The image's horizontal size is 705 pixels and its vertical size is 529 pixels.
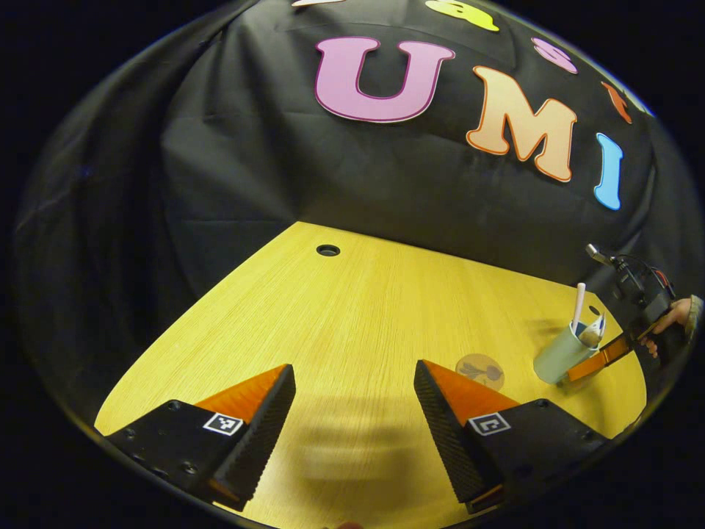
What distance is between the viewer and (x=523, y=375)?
0.263 m

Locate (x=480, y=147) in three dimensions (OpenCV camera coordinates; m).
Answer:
(0.295, -0.314, 0.426)

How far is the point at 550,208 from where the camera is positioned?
1.505 ft

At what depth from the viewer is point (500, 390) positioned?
0.240 meters

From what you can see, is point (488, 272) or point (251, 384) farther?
point (488, 272)

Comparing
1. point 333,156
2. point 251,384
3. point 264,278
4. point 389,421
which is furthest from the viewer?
point 333,156

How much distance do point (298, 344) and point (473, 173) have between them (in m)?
0.542

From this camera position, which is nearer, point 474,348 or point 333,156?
point 474,348

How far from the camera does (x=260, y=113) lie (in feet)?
1.384

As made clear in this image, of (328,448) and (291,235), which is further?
(291,235)

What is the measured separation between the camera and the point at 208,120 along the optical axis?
40.2 centimetres

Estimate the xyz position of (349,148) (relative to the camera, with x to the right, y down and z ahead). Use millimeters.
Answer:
(-9, -302, 481)

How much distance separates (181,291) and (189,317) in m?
0.491

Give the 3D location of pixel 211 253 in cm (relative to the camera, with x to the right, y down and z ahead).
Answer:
(-41.1, -4.0, 59.6)

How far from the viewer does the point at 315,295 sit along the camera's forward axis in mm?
377

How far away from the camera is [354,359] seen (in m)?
0.276

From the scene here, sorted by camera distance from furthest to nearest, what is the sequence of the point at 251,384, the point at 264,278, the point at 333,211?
the point at 333,211, the point at 264,278, the point at 251,384

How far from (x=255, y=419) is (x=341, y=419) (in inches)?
6.66

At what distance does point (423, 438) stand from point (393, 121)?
2.049 ft

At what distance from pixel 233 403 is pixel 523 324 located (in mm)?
516

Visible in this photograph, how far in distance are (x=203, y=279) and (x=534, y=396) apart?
88.1 cm

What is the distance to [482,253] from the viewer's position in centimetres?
58.6

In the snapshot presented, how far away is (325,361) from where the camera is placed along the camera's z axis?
26.5 cm
